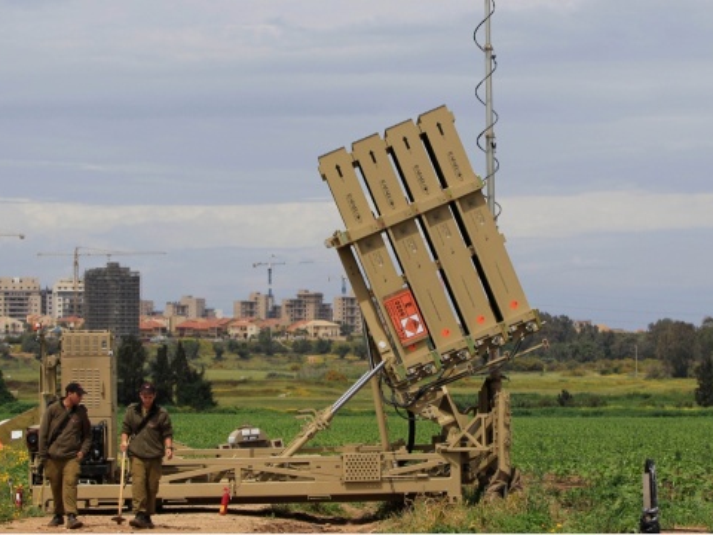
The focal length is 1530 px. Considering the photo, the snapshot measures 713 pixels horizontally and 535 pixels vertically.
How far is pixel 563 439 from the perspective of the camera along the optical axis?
48.8 meters

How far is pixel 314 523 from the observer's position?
74.1 feet

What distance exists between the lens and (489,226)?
71.4 ft

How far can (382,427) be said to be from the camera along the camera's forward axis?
22283 mm

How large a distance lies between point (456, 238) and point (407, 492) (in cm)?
368

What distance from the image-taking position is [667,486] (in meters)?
29.0

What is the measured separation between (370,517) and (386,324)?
3172 millimetres

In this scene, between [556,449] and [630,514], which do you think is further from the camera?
[556,449]

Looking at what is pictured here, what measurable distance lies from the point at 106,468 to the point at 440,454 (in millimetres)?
4755

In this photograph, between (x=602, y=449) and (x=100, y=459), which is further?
(x=602, y=449)

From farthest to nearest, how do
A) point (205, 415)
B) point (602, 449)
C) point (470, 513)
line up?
point (205, 415) > point (602, 449) > point (470, 513)

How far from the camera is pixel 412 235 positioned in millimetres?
21832

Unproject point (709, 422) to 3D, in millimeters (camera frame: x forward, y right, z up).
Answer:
(66825, 15379, -6766)

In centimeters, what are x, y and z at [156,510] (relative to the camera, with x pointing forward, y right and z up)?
(2192, -286, -348)

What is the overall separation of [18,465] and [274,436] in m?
18.5

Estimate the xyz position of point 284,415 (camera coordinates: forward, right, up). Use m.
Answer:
(71.73, -3.38, -6.93)

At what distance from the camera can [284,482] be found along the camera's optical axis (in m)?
21.8

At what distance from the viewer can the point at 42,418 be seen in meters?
19.7

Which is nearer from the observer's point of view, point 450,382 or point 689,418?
point 450,382

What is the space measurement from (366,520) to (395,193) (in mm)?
4978

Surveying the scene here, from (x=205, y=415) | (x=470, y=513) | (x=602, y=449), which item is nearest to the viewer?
(x=470, y=513)

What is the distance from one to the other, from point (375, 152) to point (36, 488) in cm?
669

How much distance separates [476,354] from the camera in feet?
71.8
